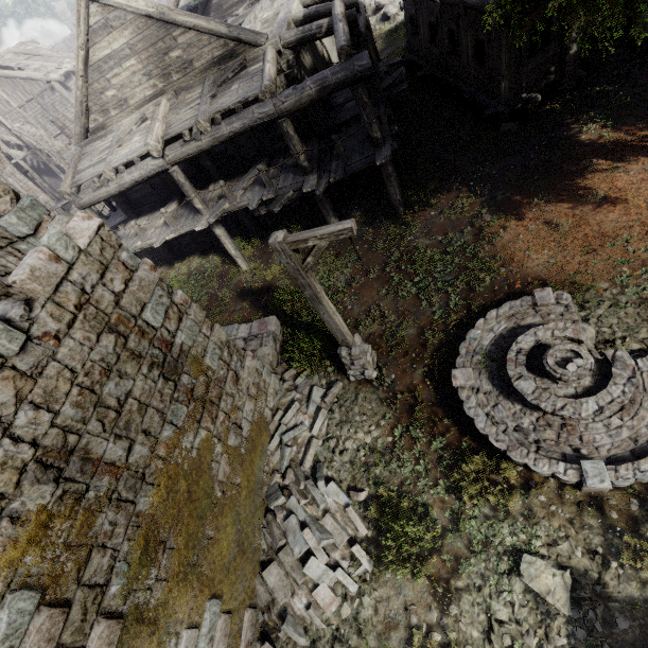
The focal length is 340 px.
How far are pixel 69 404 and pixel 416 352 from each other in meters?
7.29

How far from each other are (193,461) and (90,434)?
207 centimetres

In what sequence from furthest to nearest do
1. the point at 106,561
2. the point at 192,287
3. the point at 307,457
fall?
the point at 192,287 → the point at 307,457 → the point at 106,561

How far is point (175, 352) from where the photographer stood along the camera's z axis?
650cm

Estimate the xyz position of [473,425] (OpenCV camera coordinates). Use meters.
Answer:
(3.27, 2.23, 7.39)

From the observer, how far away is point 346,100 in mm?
13227

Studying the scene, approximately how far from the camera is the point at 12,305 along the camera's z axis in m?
4.34

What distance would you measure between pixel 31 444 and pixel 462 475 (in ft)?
23.6

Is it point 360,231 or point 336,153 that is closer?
point 336,153

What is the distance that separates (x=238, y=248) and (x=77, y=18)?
8.16 metres

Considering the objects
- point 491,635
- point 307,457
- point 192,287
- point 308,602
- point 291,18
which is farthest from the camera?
point 192,287

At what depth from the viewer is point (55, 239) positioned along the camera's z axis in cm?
484

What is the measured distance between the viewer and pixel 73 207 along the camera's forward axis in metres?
33.3

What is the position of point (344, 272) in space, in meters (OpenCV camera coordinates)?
(0.70, -1.79, 11.74)

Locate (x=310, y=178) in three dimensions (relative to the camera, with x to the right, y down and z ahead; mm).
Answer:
(-446, -4748, 11087)

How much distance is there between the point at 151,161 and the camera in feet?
37.1

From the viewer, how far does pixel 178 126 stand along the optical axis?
431 inches

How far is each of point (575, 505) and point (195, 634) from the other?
6.86 metres

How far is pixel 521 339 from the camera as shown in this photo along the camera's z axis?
284 inches

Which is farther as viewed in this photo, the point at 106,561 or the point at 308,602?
the point at 308,602

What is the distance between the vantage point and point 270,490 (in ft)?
27.0

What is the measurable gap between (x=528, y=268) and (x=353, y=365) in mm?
5205

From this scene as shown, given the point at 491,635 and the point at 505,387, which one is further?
the point at 505,387
